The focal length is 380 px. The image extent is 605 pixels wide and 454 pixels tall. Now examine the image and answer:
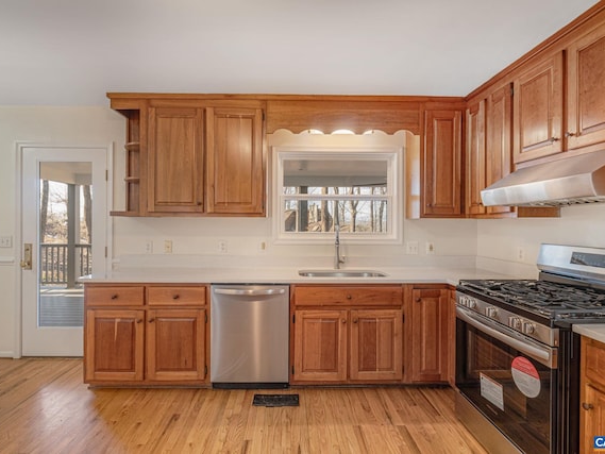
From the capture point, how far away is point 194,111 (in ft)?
10.2

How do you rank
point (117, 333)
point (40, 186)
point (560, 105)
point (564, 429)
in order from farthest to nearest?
point (40, 186), point (117, 333), point (560, 105), point (564, 429)

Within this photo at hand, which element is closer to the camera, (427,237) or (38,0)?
(38,0)

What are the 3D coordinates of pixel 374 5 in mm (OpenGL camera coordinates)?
(355, 1092, -1889)

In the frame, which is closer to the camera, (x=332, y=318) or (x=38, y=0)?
(x=38, y=0)

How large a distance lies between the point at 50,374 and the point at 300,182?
271 centimetres

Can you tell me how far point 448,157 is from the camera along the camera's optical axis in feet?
10.7

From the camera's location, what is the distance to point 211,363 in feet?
9.32

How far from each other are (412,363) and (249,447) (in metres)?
1.38

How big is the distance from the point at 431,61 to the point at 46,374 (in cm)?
385

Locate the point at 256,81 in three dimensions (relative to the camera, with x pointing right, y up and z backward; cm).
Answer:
(-35, 110, -286)

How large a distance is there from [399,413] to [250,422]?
3.29 feet

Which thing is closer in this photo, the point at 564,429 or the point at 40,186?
the point at 564,429

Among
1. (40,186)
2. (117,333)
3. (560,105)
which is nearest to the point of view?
(560,105)

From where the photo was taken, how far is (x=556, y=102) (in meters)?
2.21

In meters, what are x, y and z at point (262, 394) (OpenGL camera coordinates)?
(-0.30, -1.24, -2.80)

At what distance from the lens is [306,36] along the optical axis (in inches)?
85.6

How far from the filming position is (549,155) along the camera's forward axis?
90.1 inches

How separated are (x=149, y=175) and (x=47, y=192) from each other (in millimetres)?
1217

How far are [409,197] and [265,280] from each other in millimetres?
1569

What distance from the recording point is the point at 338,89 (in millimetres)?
3052

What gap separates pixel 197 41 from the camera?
222 cm

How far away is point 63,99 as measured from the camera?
10.7 feet
